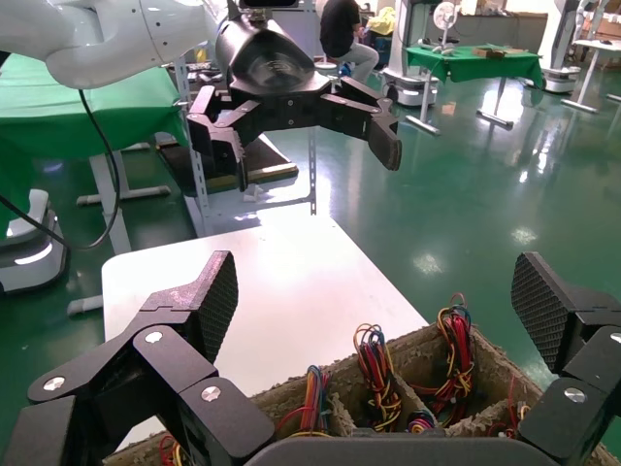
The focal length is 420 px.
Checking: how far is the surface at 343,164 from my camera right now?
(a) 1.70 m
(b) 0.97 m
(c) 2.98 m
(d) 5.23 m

c

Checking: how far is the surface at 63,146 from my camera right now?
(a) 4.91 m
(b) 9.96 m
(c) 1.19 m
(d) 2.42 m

c

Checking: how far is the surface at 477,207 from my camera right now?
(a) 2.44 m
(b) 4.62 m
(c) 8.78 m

a

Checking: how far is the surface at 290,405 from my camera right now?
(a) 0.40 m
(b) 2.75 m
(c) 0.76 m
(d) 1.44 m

a

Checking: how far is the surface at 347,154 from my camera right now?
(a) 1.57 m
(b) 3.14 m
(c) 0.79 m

b

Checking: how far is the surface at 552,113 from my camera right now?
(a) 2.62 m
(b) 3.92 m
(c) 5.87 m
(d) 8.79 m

b

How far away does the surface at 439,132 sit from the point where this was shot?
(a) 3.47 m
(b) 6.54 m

a

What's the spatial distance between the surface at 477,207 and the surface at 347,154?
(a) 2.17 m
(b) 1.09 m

b

